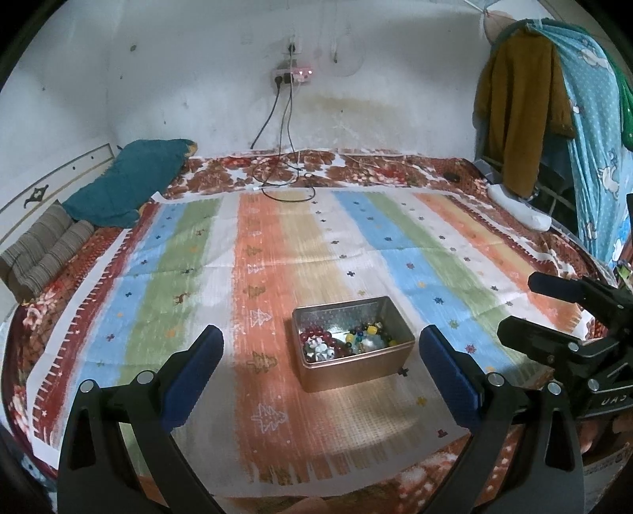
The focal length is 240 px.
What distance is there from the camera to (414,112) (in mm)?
1056

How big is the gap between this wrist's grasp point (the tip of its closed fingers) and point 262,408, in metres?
0.19

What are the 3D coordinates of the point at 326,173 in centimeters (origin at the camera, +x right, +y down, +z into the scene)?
(2.6, -36.7, 97.5)

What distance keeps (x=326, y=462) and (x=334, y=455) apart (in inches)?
0.49

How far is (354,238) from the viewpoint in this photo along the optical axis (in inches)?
23.19

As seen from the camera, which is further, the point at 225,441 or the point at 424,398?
the point at 424,398

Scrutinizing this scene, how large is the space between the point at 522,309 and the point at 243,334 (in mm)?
572

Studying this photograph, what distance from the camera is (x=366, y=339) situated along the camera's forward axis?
1.122ft

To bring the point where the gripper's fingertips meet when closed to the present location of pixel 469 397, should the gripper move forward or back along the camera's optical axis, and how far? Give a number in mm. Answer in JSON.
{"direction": "back", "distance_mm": 71}

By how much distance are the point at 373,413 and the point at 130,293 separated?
1.559 feet

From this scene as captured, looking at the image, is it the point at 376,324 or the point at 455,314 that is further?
the point at 455,314

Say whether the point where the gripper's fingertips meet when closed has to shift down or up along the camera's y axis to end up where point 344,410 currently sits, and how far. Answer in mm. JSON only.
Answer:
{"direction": "down", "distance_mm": 145}

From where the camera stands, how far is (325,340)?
0.34 metres

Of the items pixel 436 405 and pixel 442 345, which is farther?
pixel 436 405

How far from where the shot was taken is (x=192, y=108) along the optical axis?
0.86m

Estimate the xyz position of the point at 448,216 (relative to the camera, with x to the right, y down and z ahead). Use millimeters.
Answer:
(454, -156, 770)

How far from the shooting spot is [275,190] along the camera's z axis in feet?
2.66

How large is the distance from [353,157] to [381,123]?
10.40 inches

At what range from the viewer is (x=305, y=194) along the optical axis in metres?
0.80

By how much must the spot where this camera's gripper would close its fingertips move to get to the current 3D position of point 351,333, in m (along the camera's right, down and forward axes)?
(0.045, 0.072, 0.216)

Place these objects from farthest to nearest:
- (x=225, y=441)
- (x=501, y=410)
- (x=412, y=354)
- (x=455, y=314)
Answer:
(x=455, y=314)
(x=412, y=354)
(x=225, y=441)
(x=501, y=410)

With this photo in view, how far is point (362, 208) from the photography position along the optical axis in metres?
0.74

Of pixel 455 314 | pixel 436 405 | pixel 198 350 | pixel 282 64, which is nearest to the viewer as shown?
pixel 198 350

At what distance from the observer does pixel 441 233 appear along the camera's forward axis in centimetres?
65.9

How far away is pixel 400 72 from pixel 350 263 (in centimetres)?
109.7

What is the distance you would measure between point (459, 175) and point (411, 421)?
4.053 ft

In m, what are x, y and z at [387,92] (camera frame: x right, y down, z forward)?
(0.335, -0.845, 0.977)
